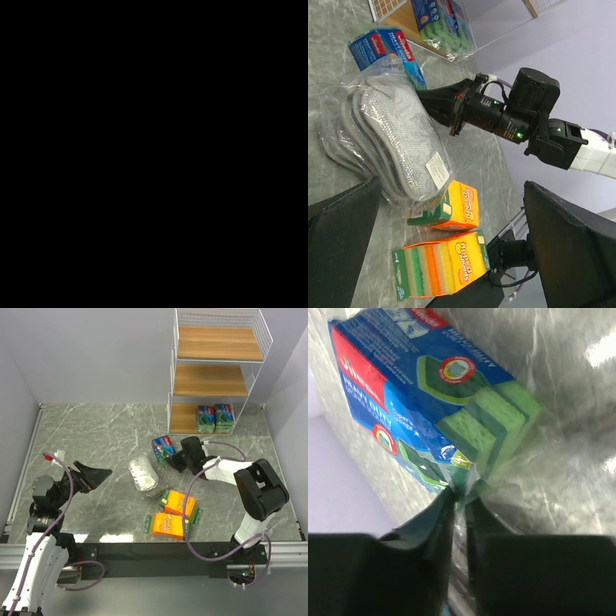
Question: Measure the blue-and-green sponge pack seen at <432, 404> to point <556, 323>, straight line. (in cm) Just the number.
Answer: 6.5

Question: Work out how far point <357, 465> is from point <499, 460>. (in cm) Just the number.
Answer: 62.1

Question: At what distance from the camera does the blue-and-green sponge pack seen at <432, 404> appear (cm)? Just the number.
Answer: 11.6

Question: Estimate how far point <428, 388> lies from point <505, 487> in the physical scene. (in cm) Just the number.
Answer: 10.9

Question: Point <428, 475> from point <403, 452>, distance (cm)? Just the number.
Answer: 2.1

Question: Identify whichever of point <556, 323> and point <403, 452> lies farther from the camera.
Answer: point <403, 452>

Question: How much depth separates point <499, 460> from point <505, 487> (cm)? Just the number.
Answer: 7.6

